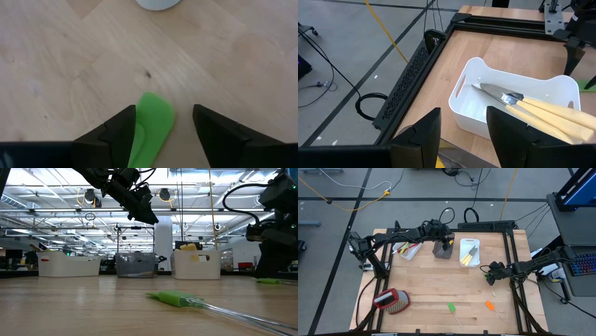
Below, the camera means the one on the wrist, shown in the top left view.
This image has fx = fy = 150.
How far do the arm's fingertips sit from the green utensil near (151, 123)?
0.014 m

